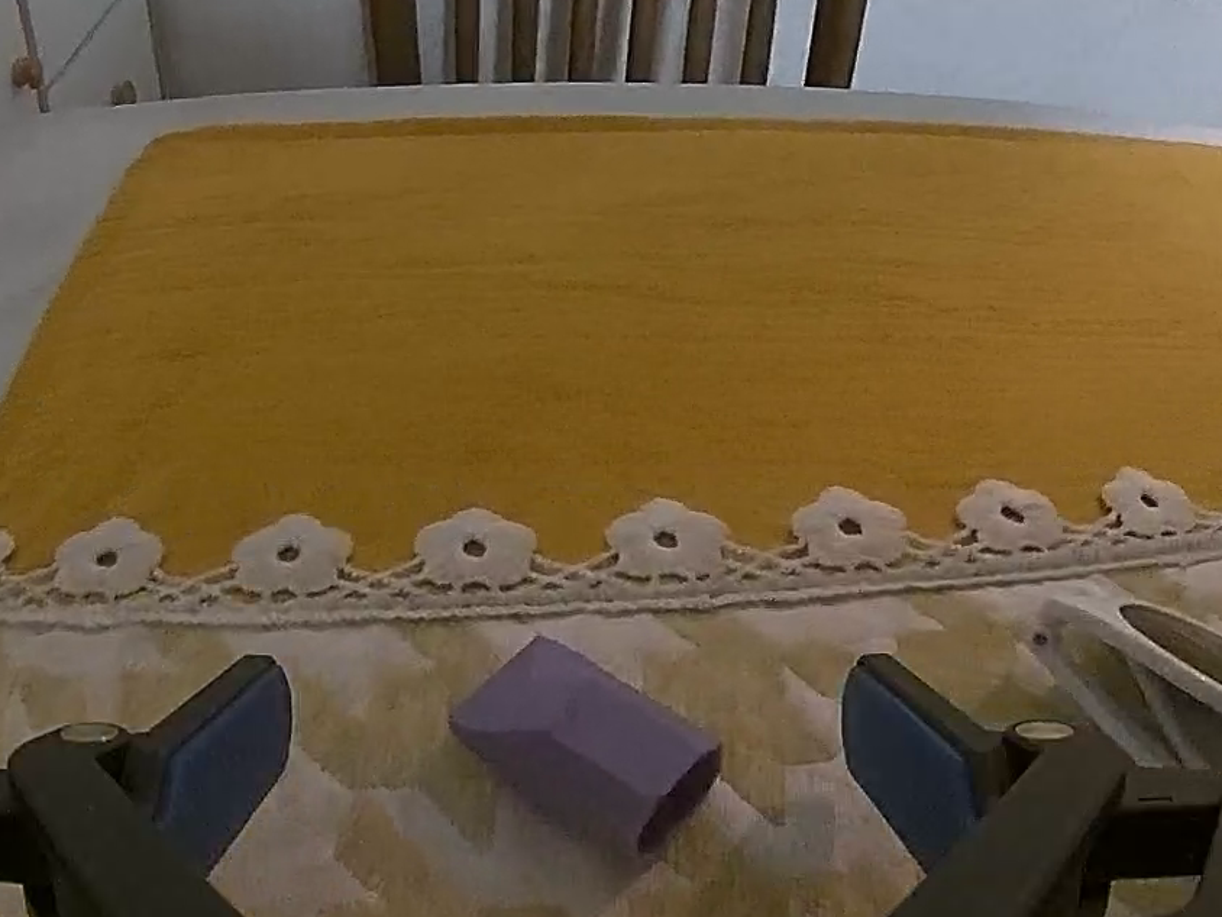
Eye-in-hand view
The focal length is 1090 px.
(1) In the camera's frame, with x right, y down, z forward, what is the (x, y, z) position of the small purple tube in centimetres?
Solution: (0.2, 4.8, 14.6)
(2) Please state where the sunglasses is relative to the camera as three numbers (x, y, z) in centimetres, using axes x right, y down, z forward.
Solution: (10.3, 4.3, 15.1)
